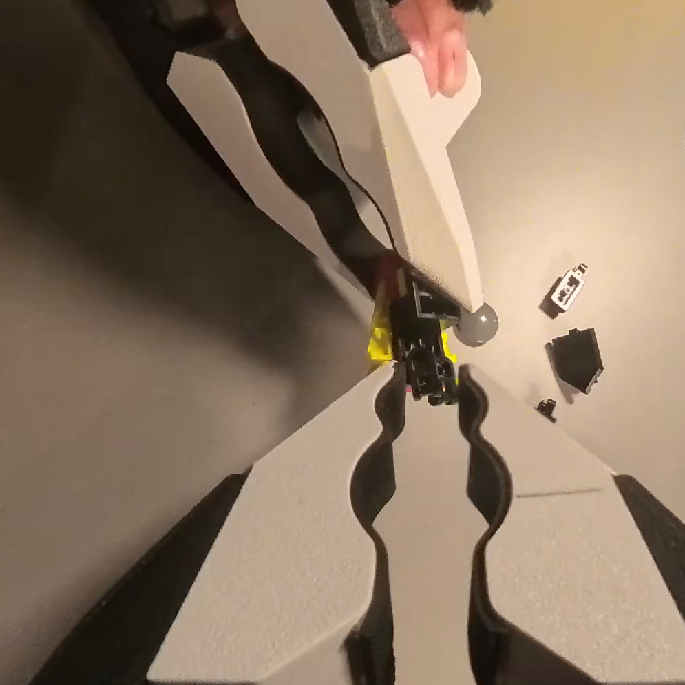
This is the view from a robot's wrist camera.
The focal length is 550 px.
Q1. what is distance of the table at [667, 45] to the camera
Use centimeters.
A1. 26.2cm

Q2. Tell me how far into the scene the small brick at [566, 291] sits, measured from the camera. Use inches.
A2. 8.2in

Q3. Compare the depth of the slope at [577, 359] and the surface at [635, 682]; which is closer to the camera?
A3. the surface at [635, 682]

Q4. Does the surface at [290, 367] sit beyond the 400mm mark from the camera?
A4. no

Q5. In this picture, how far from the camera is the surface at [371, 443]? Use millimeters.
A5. 102mm

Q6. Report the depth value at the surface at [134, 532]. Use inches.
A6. 6.5in

